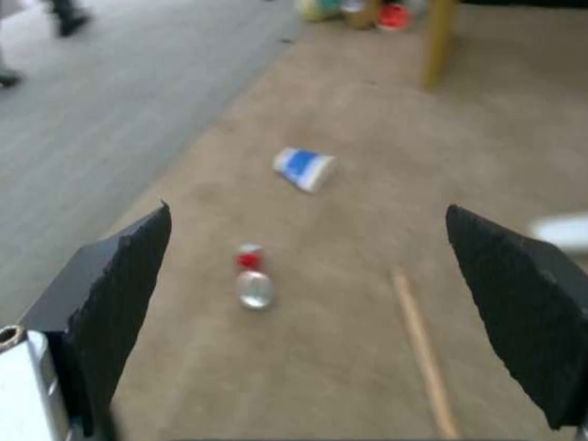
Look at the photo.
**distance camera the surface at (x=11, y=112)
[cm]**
130.8

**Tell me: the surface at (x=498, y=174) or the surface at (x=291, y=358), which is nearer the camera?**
surface at (x=291, y=358)

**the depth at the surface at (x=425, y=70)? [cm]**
102.4

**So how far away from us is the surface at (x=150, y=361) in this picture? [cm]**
58.3

